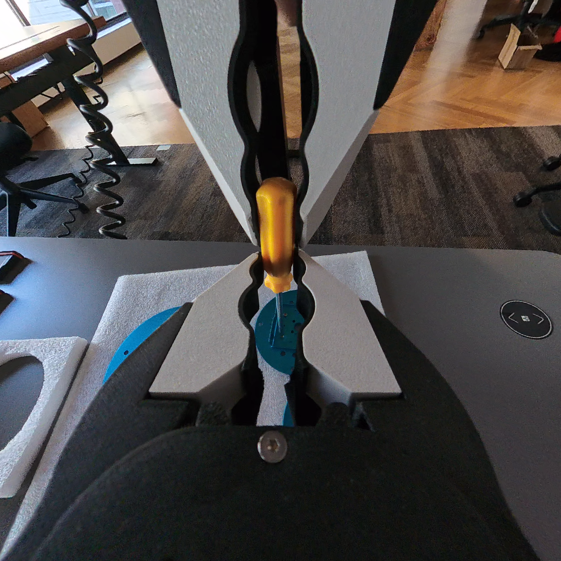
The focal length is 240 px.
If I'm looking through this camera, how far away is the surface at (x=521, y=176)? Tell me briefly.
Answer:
Around 131 cm.
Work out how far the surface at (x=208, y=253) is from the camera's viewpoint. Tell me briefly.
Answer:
It's about 29 cm away.
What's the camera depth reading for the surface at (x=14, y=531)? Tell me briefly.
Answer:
The camera is 17 cm from the surface at (x=14, y=531).
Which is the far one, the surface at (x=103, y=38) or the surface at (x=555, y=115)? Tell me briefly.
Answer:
The surface at (x=103, y=38) is deeper.
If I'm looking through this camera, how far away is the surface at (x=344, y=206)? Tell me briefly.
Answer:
Roughly 133 cm.
